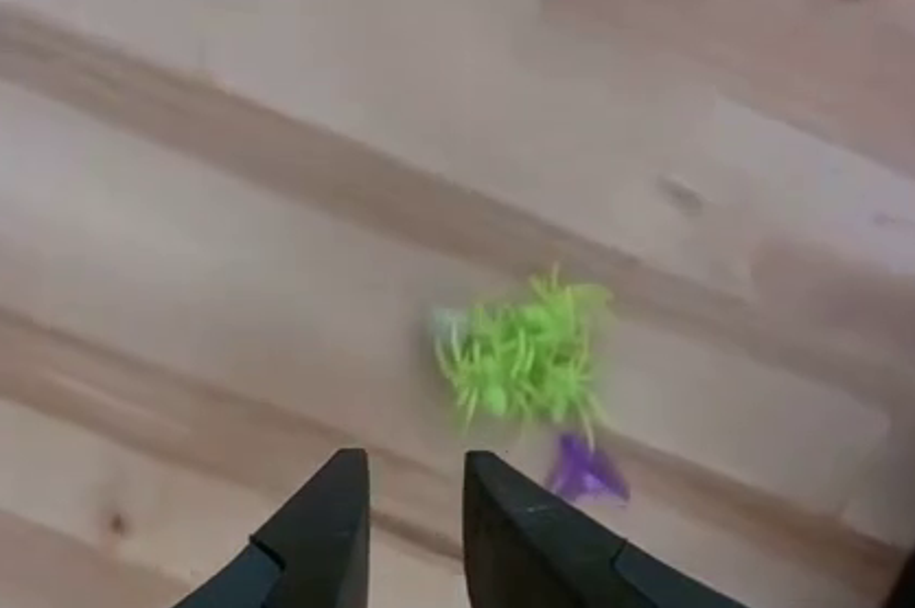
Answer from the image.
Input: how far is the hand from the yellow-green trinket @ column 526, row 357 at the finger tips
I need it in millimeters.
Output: About 84 millimeters.
